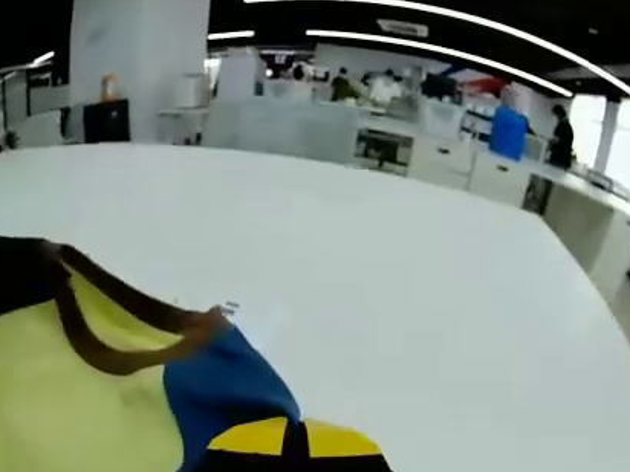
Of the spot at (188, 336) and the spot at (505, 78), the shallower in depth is the spot at (188, 336).
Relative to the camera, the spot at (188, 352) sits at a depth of 0.16 meters.
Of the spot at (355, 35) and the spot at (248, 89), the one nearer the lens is the spot at (248, 89).
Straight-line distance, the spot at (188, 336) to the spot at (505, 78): 6.49 meters.
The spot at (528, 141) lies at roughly 2.40 meters from the camera.
